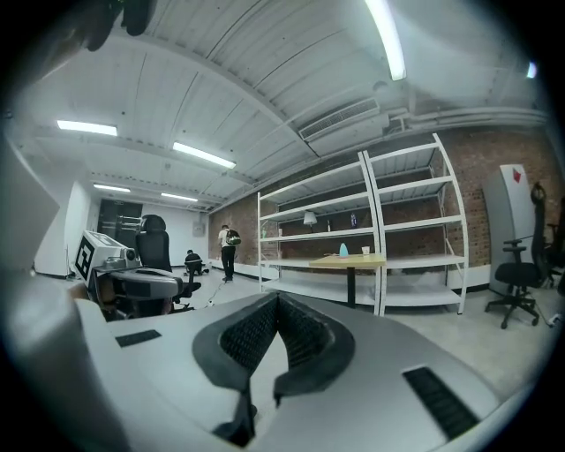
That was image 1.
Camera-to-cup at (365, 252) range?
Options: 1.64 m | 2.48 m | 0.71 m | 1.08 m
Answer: 1.08 m
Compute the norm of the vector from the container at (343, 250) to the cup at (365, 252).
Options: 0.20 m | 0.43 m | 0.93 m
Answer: 0.20 m
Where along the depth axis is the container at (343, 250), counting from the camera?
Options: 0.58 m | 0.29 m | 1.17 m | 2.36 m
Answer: 1.17 m
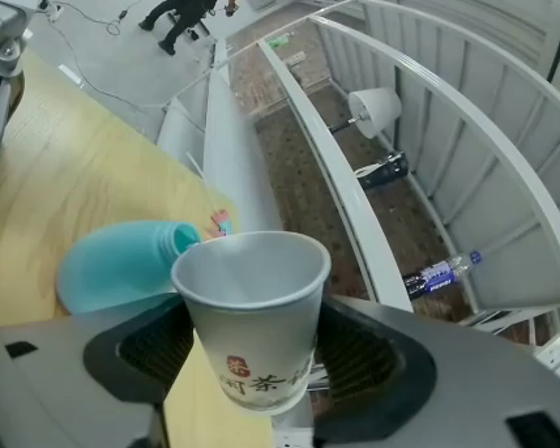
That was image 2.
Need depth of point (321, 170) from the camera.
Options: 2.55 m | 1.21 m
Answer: 1.21 m
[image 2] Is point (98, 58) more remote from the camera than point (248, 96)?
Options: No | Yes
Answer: No
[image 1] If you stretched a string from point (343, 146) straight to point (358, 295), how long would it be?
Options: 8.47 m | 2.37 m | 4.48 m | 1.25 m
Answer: 2.37 m
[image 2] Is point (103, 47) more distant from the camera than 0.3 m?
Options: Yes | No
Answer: Yes
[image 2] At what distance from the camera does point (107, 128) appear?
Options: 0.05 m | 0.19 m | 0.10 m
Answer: 0.19 m
